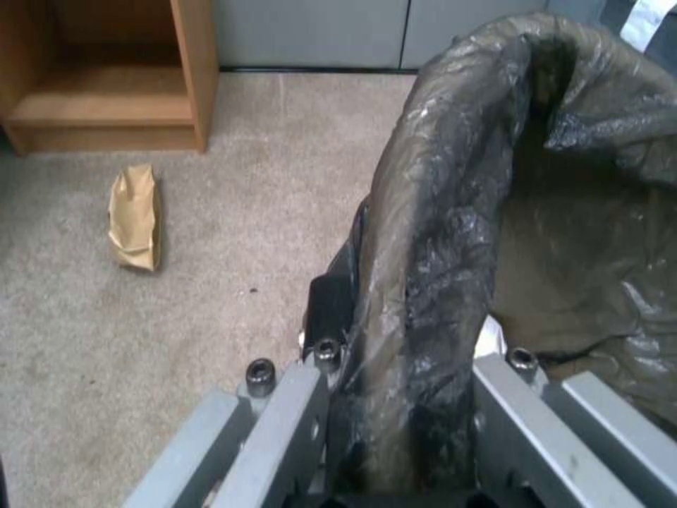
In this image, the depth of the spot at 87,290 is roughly 62.8 cm.
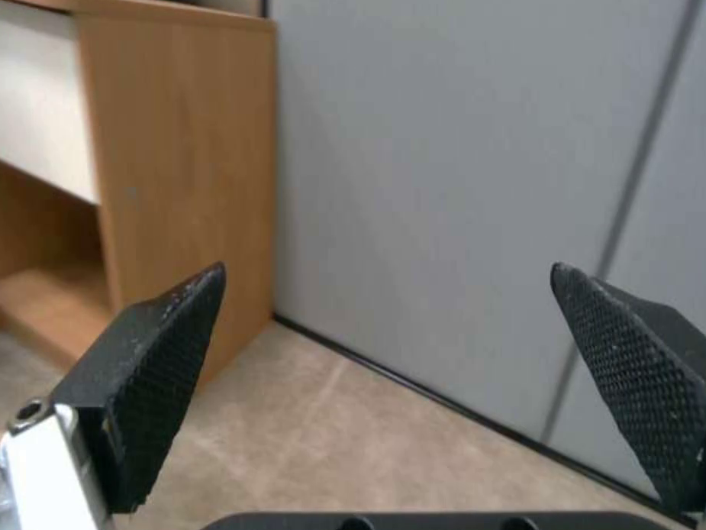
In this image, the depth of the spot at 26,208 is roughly 71.5 cm.
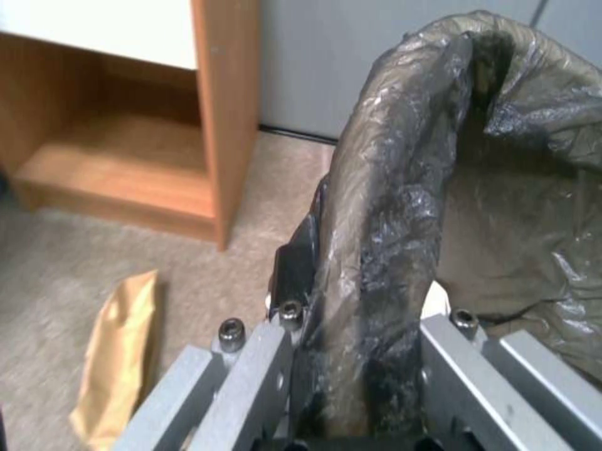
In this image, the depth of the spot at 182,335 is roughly 52.9 cm.
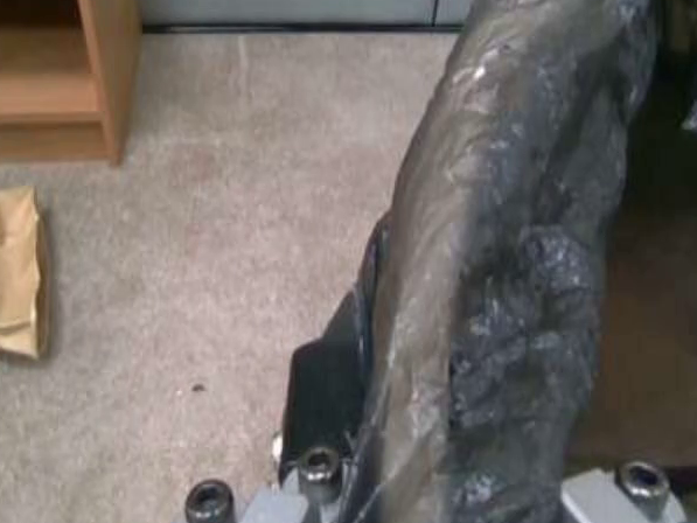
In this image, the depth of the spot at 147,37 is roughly 111.9 cm.
